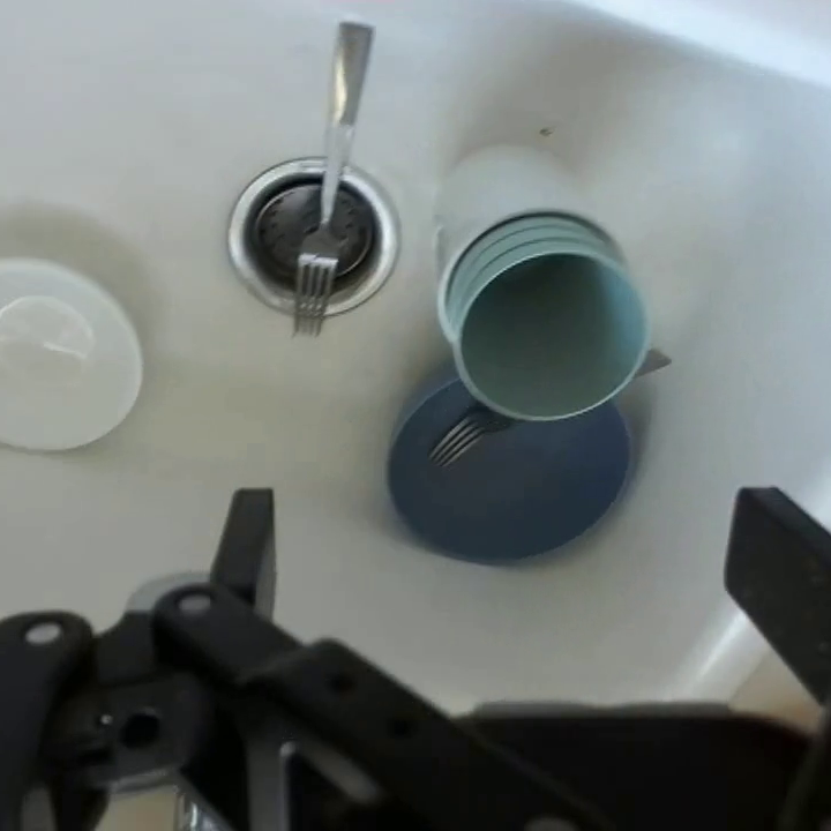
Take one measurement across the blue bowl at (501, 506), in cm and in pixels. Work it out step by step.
Real size ≈ 16.5 cm
Edges: (390, 447), (616, 499)
Apparent size = √((616 - 390)² + (499 - 447)²) = 232 px
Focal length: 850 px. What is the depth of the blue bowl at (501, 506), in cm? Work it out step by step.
Depth = focal length · real size / apparent size = 850 · 16.5 / 232 = 60.5 cm
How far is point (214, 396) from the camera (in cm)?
61.2
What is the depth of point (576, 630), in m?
0.594
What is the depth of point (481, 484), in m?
0.634
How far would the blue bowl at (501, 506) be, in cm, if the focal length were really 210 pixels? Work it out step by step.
Depth = focal length · real size / apparent size = 210 · 16.5 / 232 = 14.9 cm
